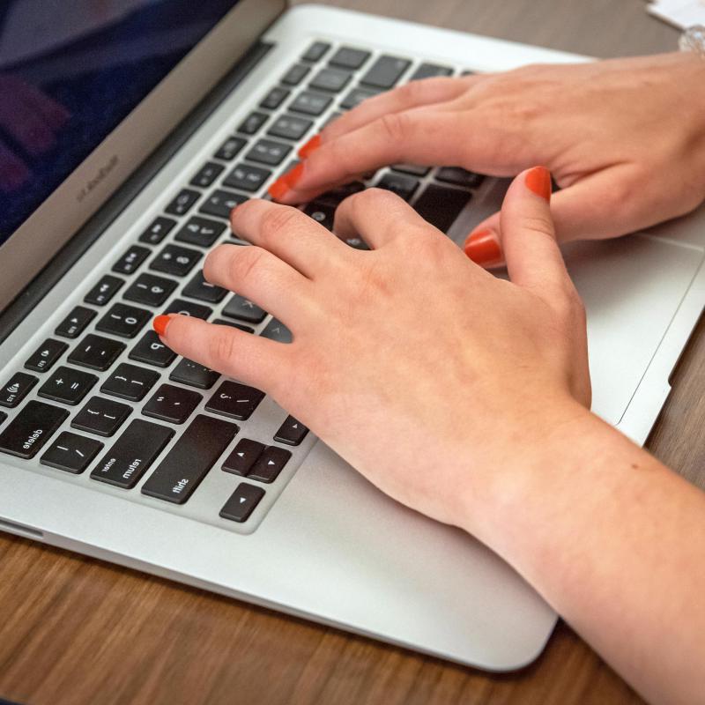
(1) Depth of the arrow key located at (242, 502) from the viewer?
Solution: 49.9 cm
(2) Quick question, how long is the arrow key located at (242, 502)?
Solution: 1.5 cm
